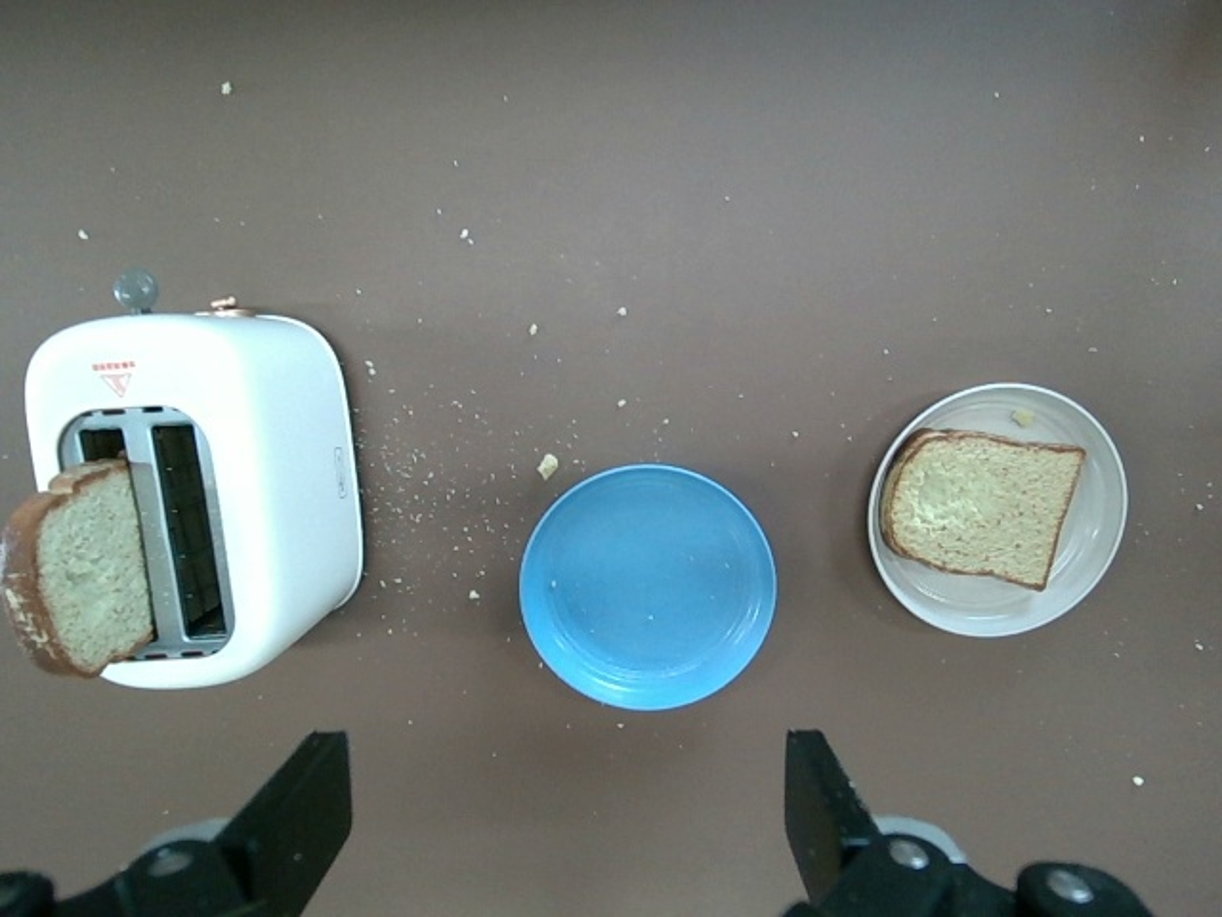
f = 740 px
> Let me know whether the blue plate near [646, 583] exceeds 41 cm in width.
No.
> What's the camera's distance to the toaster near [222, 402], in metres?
Maybe 0.411 m.
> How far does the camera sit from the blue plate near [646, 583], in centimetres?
Somewhere near 58.7 cm.
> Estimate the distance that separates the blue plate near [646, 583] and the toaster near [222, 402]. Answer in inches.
approx 12.9 in
